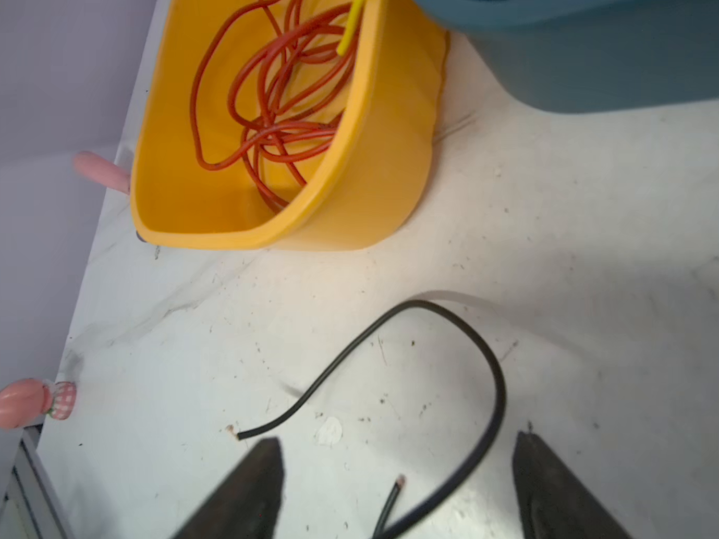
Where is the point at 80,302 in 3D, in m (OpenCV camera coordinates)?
(-0.306, 0.033, 0.426)

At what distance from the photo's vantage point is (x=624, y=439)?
0.099 m

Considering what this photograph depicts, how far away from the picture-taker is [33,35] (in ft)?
1.351

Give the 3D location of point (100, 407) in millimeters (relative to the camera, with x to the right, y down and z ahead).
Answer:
(-226, 113, 343)

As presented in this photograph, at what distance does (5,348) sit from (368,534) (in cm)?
49.6

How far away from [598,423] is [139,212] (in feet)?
0.678

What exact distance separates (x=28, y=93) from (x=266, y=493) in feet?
1.727

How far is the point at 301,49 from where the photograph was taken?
0.209m

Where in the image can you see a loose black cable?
(500, 395)

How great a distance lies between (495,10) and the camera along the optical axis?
0.249 feet

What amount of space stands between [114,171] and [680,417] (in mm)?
450

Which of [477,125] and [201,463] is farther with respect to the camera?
[201,463]

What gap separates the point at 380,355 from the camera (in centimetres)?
15.9

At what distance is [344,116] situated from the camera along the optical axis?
10.0cm

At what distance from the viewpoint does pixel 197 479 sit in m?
0.232

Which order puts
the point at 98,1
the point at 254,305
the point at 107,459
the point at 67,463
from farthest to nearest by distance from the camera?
the point at 98,1, the point at 67,463, the point at 107,459, the point at 254,305

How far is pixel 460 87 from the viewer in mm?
152
